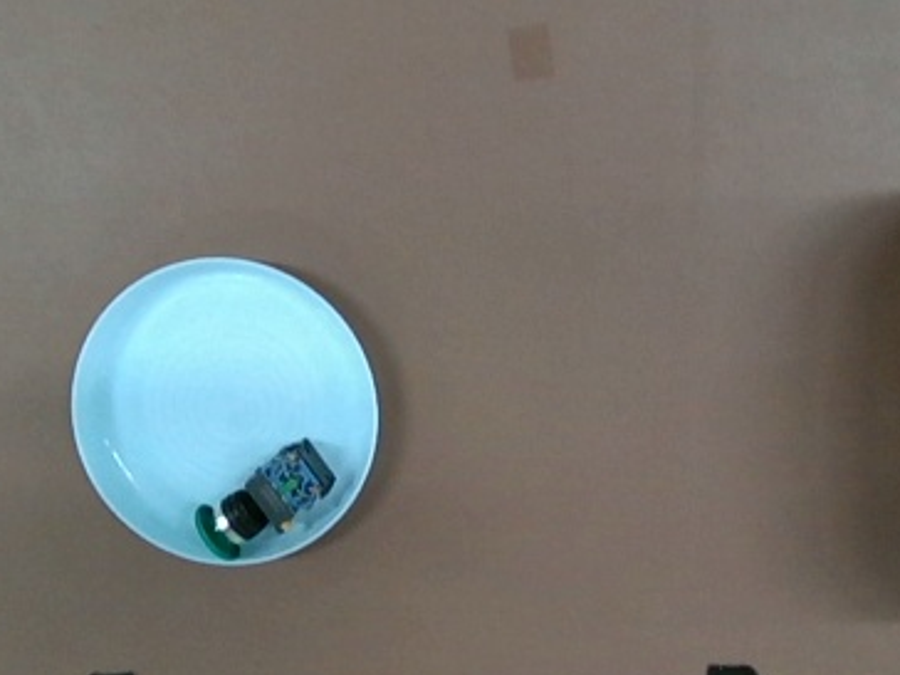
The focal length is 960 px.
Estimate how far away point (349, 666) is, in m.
0.601
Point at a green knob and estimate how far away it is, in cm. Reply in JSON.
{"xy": [280, 493], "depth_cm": 55.7}
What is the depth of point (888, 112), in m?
0.544
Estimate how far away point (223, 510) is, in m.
0.562
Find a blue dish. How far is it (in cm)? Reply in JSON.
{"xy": [174, 389], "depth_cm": 58.3}
